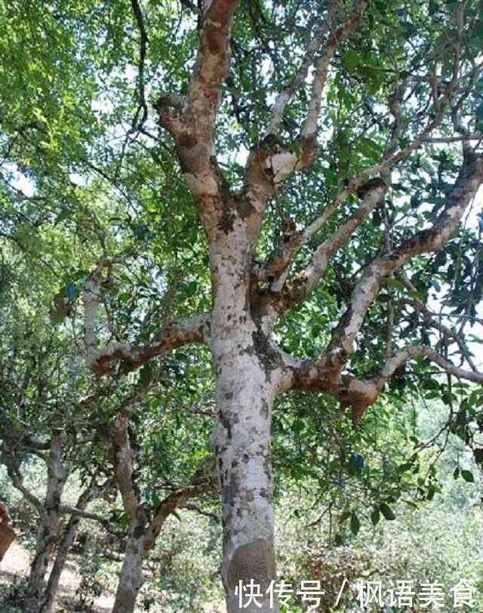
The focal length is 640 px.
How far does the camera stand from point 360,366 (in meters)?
3.75

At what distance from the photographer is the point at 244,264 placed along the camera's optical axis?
2.52 m

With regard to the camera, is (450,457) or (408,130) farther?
(450,457)

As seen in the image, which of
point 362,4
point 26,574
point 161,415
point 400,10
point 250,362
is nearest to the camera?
point 250,362

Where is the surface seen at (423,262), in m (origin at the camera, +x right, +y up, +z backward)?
(1.31, 0.32, -4.59)

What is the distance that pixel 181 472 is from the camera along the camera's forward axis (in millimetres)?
7402

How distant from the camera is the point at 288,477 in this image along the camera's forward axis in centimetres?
596

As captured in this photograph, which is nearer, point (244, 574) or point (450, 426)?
point (244, 574)

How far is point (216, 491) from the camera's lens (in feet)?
18.5

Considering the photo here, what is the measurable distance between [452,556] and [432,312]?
717 centimetres

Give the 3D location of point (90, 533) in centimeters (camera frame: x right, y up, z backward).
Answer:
(-324, -486, -1367)

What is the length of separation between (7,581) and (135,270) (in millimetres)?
8402

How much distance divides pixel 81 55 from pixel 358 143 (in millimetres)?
4088

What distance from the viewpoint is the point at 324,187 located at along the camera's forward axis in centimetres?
391

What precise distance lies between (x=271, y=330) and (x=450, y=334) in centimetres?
102

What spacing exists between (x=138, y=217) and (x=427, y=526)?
289 inches

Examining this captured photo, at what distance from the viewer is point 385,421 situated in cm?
520

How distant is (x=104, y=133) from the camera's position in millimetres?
6184

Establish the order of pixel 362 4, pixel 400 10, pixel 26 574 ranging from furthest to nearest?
pixel 26 574 > pixel 400 10 > pixel 362 4

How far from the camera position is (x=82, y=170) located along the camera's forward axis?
6184 millimetres

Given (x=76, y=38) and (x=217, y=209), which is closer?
(x=217, y=209)

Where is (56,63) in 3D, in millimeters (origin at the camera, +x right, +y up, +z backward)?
(-1635, 2141, -5629)

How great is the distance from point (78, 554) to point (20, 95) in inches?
520
